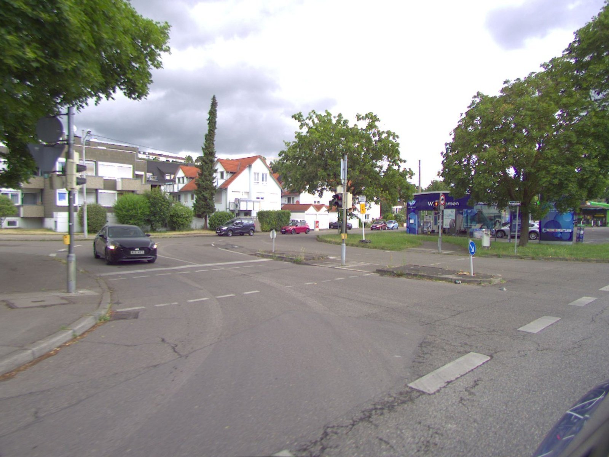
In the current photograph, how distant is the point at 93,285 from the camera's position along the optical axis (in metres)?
9.06

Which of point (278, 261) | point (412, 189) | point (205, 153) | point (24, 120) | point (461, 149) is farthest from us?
point (205, 153)

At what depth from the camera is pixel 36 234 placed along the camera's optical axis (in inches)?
1188

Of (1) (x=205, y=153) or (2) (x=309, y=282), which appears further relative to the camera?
(1) (x=205, y=153)

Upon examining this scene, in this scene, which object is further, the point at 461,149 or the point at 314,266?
the point at 461,149

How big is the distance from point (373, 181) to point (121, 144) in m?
33.4

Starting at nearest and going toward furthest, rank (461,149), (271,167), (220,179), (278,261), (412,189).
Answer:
(278,261)
(461,149)
(412,189)
(220,179)
(271,167)

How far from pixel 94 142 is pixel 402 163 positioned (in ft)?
115

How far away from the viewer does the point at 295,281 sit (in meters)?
10.4

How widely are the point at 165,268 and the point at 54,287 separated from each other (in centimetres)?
434

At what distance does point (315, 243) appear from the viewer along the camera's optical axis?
2612cm

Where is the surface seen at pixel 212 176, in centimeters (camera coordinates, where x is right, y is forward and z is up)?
(-1069, 4302, 583)

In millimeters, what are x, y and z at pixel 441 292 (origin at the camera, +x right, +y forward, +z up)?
(3186, 9136, -1445)

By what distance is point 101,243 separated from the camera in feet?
47.6

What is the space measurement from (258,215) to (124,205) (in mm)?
15980

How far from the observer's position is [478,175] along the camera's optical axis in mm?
20742

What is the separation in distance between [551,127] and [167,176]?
2744 inches

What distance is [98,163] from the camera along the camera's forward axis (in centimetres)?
3652

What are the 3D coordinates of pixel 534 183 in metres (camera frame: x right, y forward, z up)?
(13.27, 22.95, 2.52)

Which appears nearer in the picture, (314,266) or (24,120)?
(24,120)

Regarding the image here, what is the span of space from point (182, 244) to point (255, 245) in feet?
16.2

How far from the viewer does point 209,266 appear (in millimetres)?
13332

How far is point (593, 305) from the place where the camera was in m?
7.79
